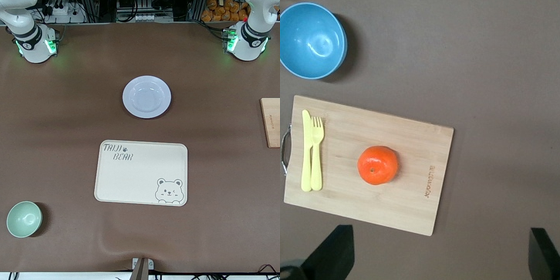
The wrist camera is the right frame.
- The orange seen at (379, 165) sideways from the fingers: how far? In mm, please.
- 142 mm to the left.
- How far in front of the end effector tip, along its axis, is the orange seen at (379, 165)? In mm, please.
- 390 mm.
